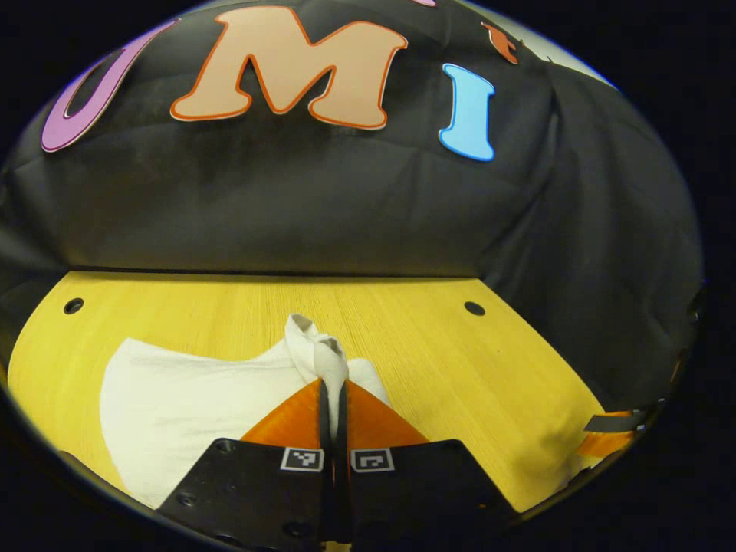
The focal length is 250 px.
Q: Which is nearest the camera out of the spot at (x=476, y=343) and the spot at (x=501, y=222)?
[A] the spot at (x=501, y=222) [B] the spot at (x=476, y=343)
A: B
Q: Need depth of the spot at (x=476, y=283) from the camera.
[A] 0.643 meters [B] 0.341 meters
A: A
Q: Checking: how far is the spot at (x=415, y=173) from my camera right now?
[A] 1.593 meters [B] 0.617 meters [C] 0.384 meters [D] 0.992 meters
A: C
